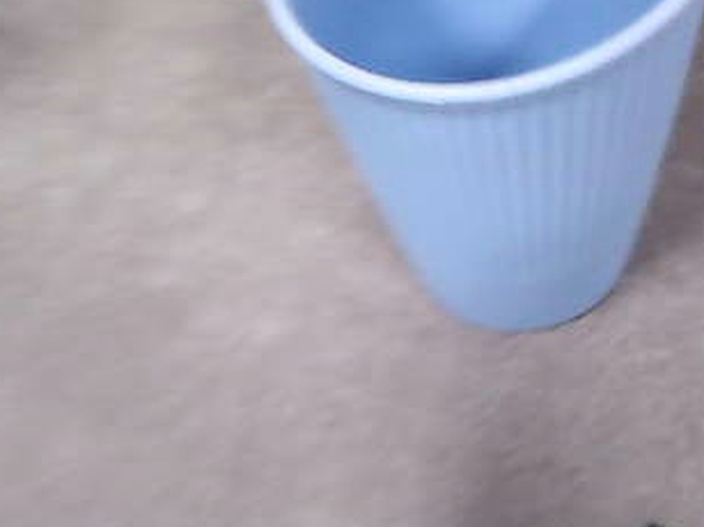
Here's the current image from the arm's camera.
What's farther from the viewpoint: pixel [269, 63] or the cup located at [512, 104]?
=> pixel [269, 63]
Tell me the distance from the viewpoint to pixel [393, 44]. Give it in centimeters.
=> 22.9 cm
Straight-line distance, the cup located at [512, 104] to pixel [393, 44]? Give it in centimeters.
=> 5.9 cm
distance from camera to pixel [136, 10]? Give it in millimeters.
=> 363 mm
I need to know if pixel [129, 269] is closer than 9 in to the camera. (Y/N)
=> N
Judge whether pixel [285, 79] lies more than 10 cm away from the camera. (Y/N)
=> Y
